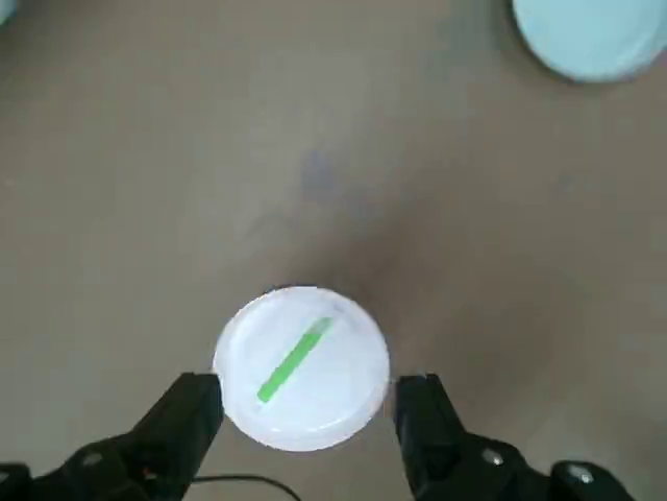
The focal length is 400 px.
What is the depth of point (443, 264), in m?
0.44
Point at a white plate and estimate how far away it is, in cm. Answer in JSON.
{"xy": [348, 376], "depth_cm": 43.7}
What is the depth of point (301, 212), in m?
0.42
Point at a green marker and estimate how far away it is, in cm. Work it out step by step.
Position in the image: (294, 360)
Opposite edges: (260, 400), (327, 318)
Size in pixels = sqrt((327 - 260)^2 + (400 - 318)^2) = 106 px
Physical size: about 11.6 cm
Distance = focal length * physical size / size in pixels = 400 * 11.6 / 106 = 43.8 cm
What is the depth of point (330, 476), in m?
0.46
